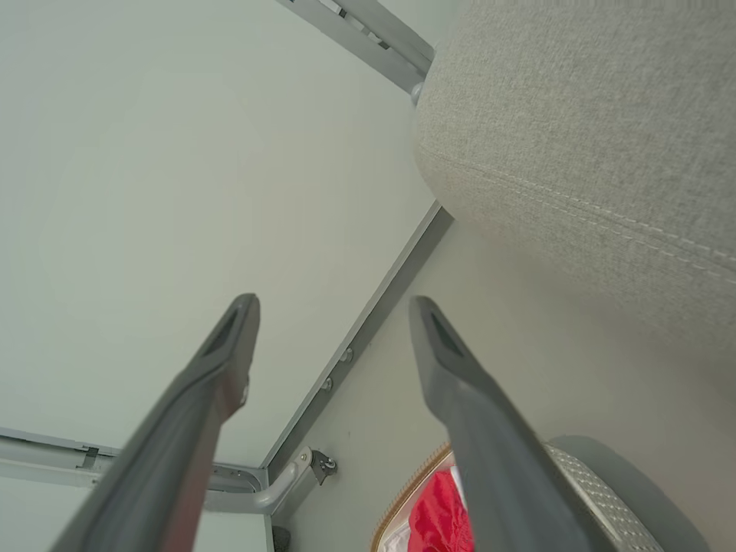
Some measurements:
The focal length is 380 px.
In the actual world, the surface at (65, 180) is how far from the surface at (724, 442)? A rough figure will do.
92 cm
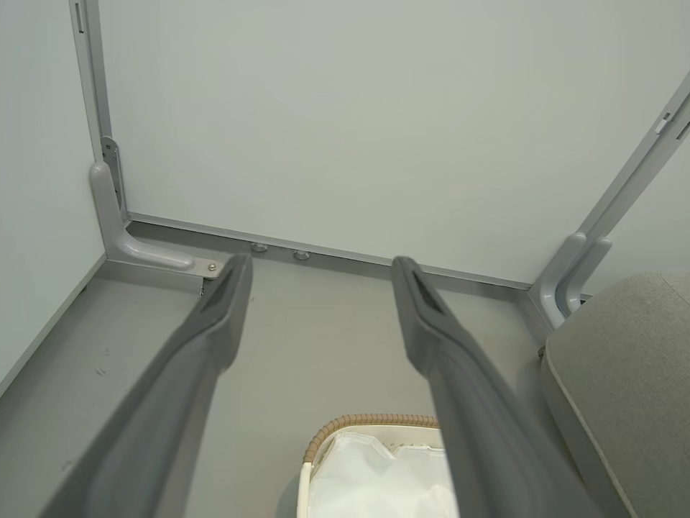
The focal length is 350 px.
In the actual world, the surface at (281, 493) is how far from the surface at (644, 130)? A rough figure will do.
89 cm
